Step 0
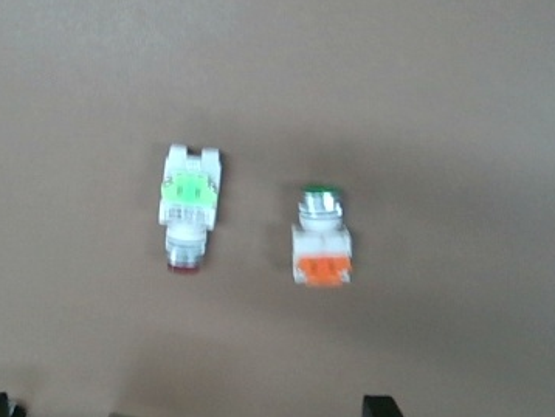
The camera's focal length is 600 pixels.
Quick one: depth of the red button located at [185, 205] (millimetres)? 393
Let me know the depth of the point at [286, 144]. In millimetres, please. 415
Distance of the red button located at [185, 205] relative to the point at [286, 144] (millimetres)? 81
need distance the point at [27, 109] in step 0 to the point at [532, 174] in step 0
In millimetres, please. 350
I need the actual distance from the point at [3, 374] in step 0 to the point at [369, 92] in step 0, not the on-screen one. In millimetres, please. 340
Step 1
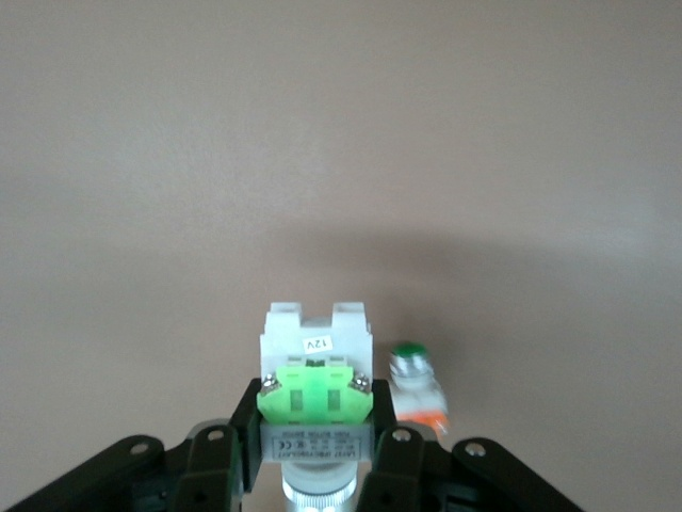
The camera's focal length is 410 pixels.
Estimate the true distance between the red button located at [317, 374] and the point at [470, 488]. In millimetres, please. 56
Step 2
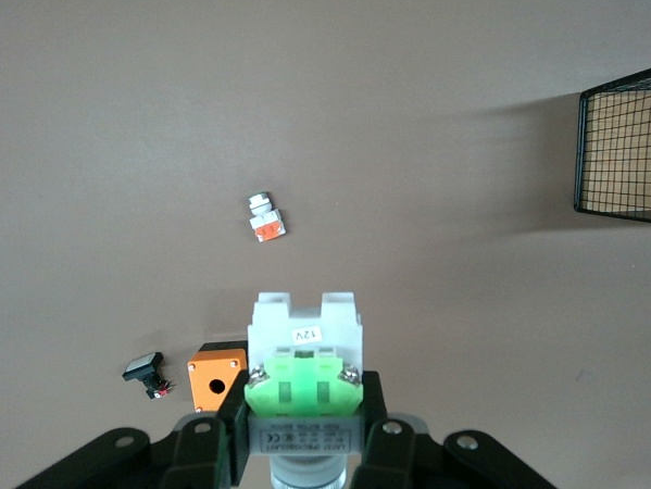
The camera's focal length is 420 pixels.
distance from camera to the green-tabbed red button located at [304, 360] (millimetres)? 132
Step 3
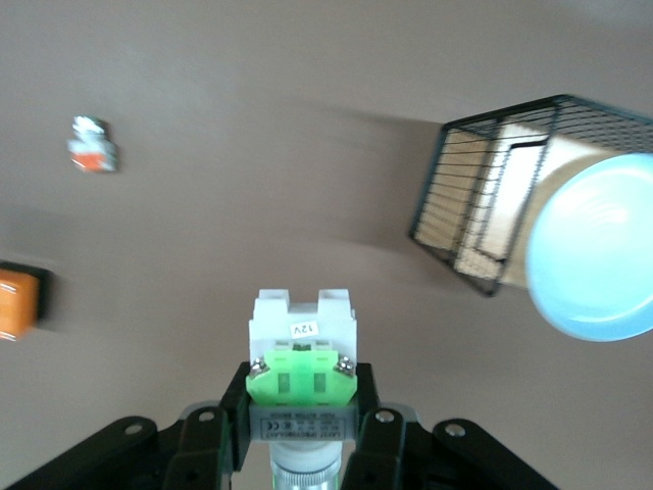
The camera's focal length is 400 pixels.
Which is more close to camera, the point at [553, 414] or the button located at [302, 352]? button located at [302, 352]
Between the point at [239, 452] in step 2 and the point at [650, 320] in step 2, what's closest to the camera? point at [239, 452] in step 2
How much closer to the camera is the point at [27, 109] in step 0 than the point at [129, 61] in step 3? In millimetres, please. 83
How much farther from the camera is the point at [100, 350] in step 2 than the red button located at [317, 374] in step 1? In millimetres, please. 493
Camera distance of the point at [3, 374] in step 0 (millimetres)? 441
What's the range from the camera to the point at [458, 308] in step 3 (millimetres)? 577
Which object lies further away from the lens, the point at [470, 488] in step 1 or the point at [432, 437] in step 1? point at [432, 437] in step 1
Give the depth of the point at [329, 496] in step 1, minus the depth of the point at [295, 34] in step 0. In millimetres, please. -251
